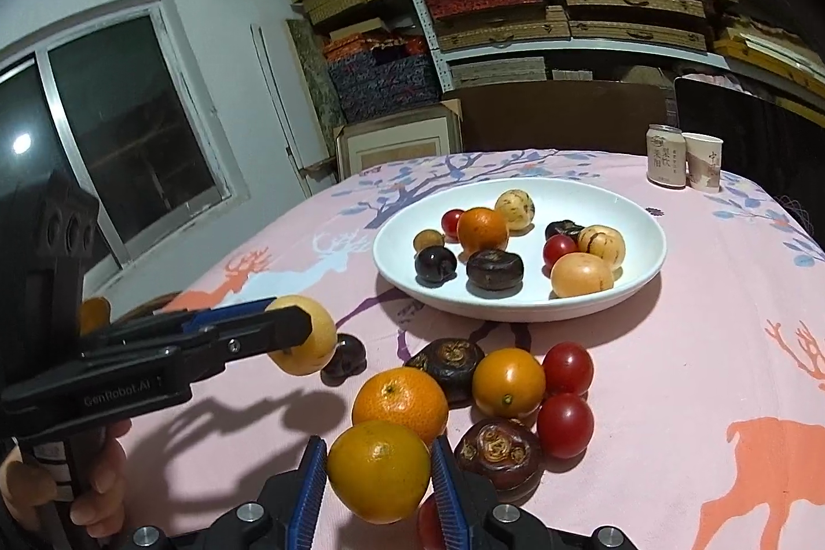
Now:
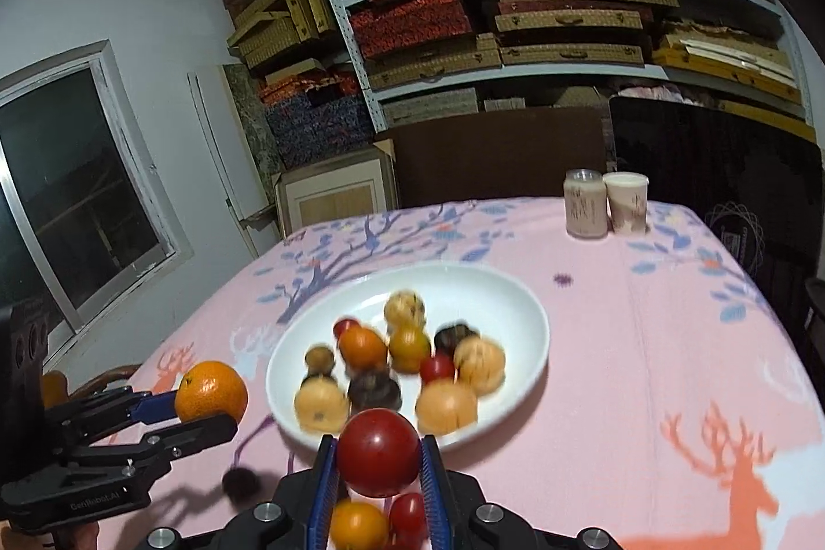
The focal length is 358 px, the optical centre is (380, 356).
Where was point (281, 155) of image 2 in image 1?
[343, 109]
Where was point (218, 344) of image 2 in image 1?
[297, 248]
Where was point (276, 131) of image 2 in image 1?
[339, 86]
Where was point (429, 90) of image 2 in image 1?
[498, 54]
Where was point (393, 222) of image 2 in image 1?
[475, 160]
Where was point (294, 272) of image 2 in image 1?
[376, 193]
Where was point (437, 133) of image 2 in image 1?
[506, 97]
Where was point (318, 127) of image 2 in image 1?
[383, 84]
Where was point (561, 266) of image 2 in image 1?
[649, 202]
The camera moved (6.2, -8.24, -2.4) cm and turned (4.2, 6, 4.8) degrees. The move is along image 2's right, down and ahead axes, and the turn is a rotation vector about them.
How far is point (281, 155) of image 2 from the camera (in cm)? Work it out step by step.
Match in image 1: (343, 109)
Lens distortion: too large to triangulate
Depth by eye ≈ 159.7 cm
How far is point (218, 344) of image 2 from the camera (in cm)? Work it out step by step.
Match in image 1: (297, 248)
Lens distortion: too large to triangulate
Depth by eye ≈ 46.4 cm
